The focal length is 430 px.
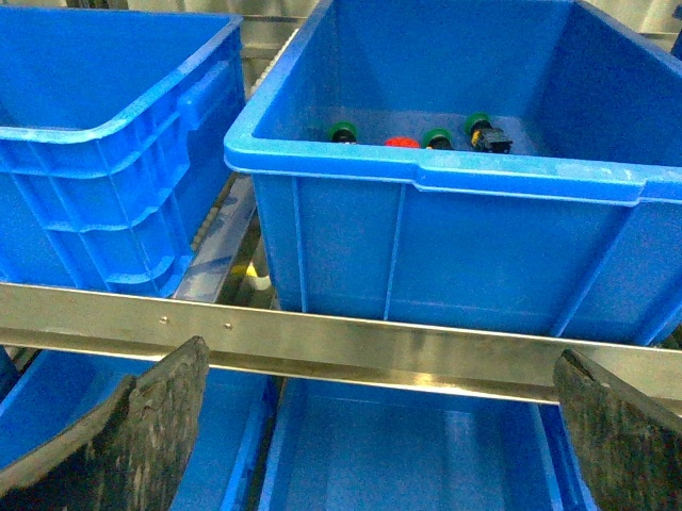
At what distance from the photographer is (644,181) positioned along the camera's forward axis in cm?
22.4

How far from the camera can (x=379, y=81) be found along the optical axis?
2.132ft

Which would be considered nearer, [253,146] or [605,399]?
[605,399]

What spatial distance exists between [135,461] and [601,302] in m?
0.326

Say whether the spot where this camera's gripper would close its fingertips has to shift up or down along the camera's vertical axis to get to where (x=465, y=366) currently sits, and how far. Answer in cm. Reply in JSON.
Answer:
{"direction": "down", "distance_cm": 5.9}

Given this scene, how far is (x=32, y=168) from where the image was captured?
28.3 cm

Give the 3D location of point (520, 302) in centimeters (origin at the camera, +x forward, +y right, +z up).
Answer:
(31.6, 13.4, -3.0)

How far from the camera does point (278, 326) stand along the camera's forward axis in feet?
1.056

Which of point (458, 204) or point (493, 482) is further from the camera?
point (493, 482)

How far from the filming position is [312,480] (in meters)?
0.769

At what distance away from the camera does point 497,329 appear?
34.0 cm

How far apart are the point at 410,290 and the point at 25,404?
72.3 cm

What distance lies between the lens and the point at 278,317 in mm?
315

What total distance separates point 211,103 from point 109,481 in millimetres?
397

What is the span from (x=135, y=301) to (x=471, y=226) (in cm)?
24.3

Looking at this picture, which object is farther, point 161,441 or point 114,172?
point 114,172

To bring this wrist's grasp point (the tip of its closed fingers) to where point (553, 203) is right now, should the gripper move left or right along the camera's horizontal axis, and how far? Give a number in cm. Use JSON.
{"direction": "right", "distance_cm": 11.5}

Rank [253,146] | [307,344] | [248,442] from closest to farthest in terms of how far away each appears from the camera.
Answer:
[253,146] < [307,344] < [248,442]

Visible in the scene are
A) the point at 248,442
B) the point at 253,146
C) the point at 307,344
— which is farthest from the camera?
the point at 248,442

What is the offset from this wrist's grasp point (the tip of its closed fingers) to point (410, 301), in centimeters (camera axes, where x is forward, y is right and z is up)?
(22.7, 4.5, -0.9)

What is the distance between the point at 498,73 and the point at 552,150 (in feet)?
0.492

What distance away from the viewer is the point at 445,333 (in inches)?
11.96

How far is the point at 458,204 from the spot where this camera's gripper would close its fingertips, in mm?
176

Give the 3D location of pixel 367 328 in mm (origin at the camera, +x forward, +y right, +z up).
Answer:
(309, 19, -48)

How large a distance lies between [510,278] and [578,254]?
45mm

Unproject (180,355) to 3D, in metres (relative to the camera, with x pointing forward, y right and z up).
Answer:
(0.096, -0.036, -0.021)

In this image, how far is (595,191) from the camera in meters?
0.227
